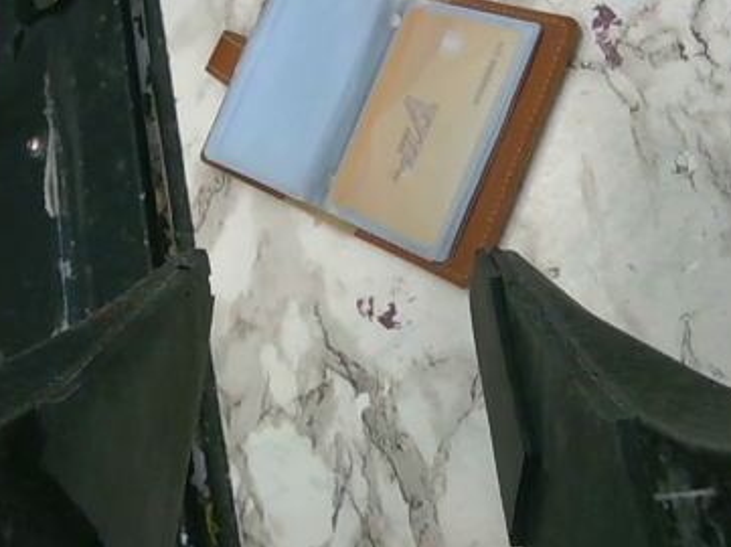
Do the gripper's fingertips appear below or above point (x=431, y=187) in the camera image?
Below

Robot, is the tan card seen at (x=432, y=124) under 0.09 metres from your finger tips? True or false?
False

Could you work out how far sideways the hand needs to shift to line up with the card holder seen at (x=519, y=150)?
0.06 metres to the right

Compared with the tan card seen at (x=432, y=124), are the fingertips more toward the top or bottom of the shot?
Bottom

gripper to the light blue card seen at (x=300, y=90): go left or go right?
Left

